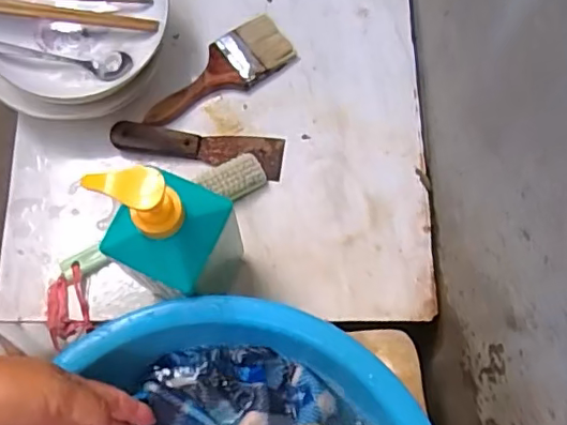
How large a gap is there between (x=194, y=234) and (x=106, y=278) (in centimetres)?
33.2

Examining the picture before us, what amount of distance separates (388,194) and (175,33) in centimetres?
31.1

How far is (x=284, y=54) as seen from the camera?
2.280ft

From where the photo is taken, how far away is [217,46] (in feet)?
2.259

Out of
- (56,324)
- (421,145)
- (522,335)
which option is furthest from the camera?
(421,145)

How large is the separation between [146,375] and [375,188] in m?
0.311

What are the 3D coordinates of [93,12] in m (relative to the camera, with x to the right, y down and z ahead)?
(-0.195, -0.206, 0.630)

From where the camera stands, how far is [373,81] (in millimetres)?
698

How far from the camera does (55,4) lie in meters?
0.639

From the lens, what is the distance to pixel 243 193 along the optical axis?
650 millimetres

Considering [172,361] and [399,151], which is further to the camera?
[399,151]

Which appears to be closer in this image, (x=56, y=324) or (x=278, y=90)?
(x=56, y=324)

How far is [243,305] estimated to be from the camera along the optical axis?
46.7 cm

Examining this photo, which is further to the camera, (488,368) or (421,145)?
(421,145)

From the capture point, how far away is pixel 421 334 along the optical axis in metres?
0.665

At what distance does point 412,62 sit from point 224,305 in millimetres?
397

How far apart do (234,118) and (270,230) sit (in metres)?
0.135

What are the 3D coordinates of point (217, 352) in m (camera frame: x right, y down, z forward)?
(-0.054, 0.114, 0.496)

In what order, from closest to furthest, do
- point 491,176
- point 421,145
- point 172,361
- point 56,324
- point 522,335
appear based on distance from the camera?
point 522,335 < point 491,176 < point 172,361 < point 56,324 < point 421,145

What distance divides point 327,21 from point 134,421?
491 mm

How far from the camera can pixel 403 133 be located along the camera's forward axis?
678 millimetres

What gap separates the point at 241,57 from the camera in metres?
0.689

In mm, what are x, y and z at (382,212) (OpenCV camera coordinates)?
(106, 0, 655)
